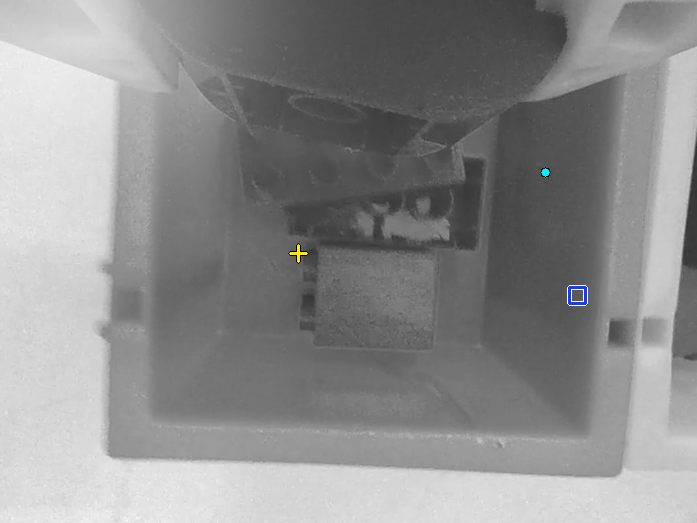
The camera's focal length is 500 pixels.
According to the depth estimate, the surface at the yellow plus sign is 18.4 centimetres from the camera.
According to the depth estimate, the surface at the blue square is 12.4 centimetres from the camera.
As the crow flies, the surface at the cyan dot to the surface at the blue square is 3.9 centimetres.
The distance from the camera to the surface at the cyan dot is 14.3 centimetres.
